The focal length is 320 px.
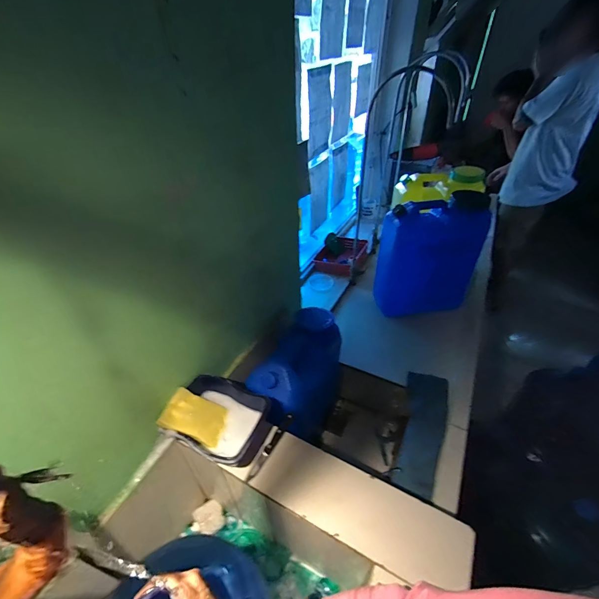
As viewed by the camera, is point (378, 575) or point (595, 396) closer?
point (378, 575)

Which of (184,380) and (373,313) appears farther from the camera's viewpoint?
(373,313)

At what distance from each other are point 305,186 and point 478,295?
2.706 feet

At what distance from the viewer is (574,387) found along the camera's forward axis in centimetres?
133.5

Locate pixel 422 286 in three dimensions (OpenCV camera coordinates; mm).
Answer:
(451, -48, 1189)

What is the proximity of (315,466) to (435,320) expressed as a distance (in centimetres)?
78.1

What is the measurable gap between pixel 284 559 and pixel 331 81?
161.9 centimetres

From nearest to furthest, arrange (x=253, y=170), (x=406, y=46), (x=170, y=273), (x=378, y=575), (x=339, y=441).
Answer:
(x=378, y=575)
(x=170, y=273)
(x=253, y=170)
(x=339, y=441)
(x=406, y=46)

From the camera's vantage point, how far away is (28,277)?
0.434 m

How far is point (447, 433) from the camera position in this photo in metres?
0.869

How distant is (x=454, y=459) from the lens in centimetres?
81.2

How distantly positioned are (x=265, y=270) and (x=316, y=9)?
0.872 m

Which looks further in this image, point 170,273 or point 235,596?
point 170,273

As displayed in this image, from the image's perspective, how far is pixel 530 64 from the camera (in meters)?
1.972

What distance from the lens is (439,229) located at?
105.5cm

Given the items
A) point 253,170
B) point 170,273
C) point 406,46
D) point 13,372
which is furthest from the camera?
point 406,46

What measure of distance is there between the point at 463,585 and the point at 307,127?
129.6 centimetres

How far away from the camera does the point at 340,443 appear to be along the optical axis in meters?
1.070

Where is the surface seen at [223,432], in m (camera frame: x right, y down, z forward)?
(-0.168, 0.294, 0.675)

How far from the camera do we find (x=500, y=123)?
7.642ft

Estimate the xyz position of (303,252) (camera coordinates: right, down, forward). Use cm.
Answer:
(1.5, -22.1, 150.4)

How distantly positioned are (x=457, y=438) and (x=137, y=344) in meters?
0.828

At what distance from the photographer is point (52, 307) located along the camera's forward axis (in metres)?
0.451
